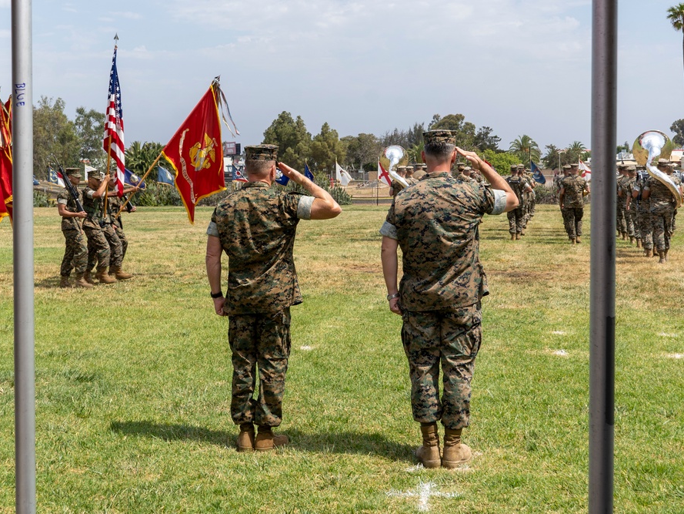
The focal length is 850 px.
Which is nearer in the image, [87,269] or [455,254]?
[455,254]

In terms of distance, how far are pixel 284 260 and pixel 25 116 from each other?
3044mm

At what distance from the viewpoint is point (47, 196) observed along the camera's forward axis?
156 feet

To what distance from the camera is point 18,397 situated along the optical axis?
2.84 metres

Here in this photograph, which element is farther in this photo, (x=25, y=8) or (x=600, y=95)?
(x=25, y=8)

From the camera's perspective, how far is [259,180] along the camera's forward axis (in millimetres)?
5595

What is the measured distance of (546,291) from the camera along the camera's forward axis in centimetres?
1302

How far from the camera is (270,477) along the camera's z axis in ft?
16.9

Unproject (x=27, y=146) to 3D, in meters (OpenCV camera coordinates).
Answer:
(-1.00, -0.35, 2.71)

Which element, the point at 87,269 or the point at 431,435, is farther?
the point at 87,269

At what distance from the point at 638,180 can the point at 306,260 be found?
7544mm

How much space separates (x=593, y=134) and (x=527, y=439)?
3995mm

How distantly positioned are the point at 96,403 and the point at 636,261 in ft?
42.6

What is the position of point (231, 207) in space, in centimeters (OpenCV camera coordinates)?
(-72, -32, 550)

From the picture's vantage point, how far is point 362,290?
13.6 m

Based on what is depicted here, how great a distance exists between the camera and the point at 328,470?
5240mm

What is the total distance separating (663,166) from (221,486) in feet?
48.5

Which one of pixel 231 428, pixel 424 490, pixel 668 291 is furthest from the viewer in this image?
pixel 668 291

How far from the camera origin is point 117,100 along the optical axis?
1443 centimetres

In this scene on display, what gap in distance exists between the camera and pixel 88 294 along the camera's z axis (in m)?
13.4

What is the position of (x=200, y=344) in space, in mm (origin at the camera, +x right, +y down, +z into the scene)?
(-1551, 962, 9338)

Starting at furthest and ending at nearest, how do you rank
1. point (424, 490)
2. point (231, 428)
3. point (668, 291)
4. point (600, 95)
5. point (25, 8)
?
point (668, 291) > point (231, 428) > point (424, 490) > point (25, 8) > point (600, 95)

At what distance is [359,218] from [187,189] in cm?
2158
